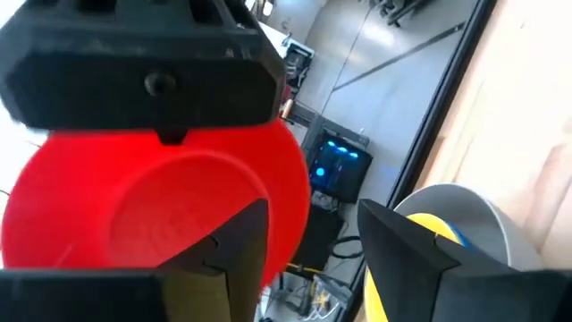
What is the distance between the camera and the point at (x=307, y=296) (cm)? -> The point at (x=307, y=296) sits 251.8cm from the camera.
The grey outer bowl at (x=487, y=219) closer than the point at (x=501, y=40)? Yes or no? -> yes
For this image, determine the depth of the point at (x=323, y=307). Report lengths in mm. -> From the lens, the point at (x=323, y=307) is about 2186mm away.
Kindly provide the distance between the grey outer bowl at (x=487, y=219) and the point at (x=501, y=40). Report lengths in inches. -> The distance from the grey outer bowl at (x=487, y=219) to the point at (x=501, y=40) is 10.2in.
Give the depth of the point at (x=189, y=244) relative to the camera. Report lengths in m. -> Relative to the camera, the point at (x=189, y=244) sits at a depth of 0.161m.
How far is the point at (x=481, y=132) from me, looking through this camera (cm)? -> The distance from the camera to the point at (x=481, y=132) is 33.3cm.
